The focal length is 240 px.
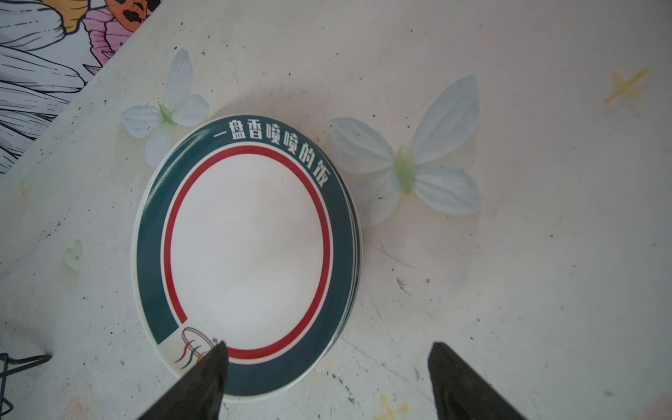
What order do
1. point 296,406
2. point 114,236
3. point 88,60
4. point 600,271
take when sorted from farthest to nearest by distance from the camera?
1. point 88,60
2. point 114,236
3. point 296,406
4. point 600,271

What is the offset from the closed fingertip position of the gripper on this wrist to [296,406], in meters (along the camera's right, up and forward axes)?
(-0.023, -0.078, 0.082)

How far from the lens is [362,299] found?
167 millimetres

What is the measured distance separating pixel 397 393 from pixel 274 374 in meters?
0.082

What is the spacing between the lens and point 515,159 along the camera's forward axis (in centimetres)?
14.5

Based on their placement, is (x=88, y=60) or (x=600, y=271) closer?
(x=600, y=271)

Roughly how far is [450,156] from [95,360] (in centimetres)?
38.0

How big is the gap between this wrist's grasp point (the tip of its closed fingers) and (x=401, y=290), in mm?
83

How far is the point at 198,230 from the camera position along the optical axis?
0.194 m

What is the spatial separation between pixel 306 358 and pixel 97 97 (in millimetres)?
359

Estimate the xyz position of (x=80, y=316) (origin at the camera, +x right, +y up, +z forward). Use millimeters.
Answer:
(-273, -95, 257)

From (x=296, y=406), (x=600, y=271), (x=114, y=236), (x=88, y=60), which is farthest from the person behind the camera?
(x=88, y=60)

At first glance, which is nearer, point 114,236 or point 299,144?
point 299,144

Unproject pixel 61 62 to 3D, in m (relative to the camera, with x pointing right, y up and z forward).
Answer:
(-0.303, 0.171, 0.267)

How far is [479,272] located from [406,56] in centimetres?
14.8

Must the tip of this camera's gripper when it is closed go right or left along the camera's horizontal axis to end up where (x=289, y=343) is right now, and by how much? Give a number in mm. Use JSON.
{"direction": "left", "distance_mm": 25}

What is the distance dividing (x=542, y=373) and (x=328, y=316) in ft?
0.413

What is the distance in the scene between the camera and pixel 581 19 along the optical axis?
0.462 feet

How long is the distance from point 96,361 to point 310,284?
263 mm

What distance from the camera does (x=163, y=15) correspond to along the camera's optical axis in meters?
0.251

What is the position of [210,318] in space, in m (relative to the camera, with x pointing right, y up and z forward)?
(-0.092, -0.069, 0.182)

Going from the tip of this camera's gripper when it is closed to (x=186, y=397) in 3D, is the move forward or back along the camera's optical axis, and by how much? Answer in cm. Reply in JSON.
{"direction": "back", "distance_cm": 2.8}

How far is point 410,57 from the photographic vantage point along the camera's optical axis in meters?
0.169

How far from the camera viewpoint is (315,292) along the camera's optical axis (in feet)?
0.507

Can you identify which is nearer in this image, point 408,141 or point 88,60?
point 408,141

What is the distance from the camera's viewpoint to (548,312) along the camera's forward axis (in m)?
0.135

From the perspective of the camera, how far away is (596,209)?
0.434 ft
